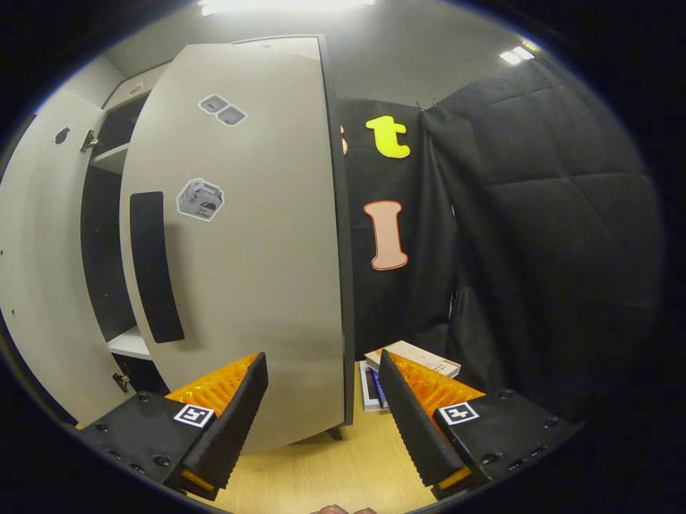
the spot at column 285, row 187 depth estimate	9in
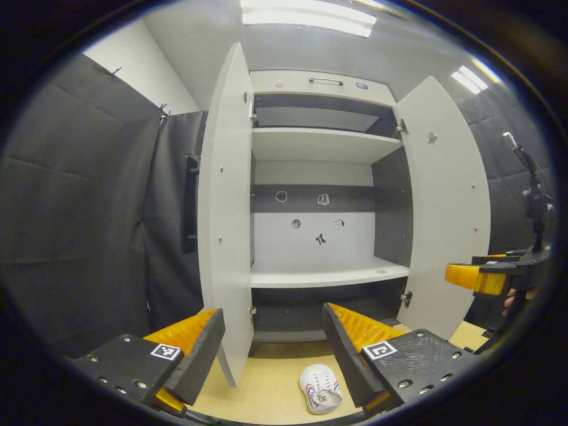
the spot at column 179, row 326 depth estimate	4in
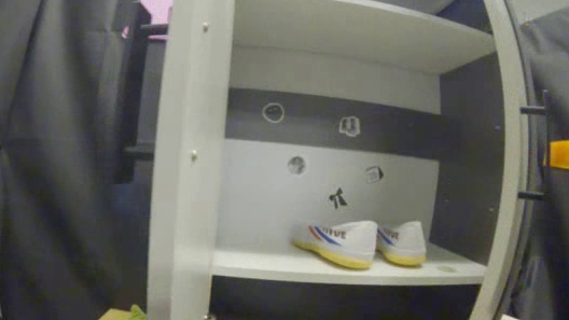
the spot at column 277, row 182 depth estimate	30in
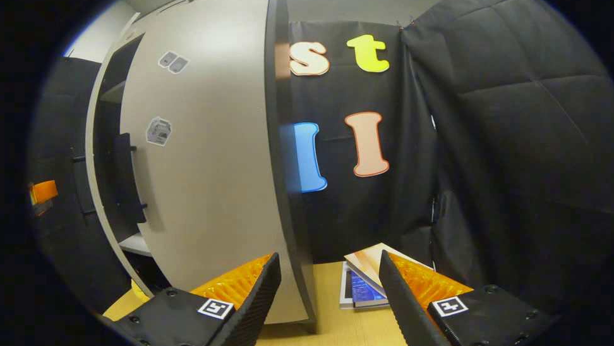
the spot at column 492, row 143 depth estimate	17in
